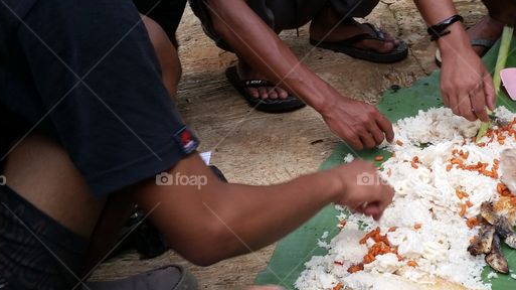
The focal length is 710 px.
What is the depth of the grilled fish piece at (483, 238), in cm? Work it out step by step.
Edges: (481, 225), (481, 255)
Real size: about 9.7 cm
Size in the image = 255 - 225 = 30 px
Depth = focal length * real size / size in the image = 710 * 9.7 / 30 = 229.6 cm
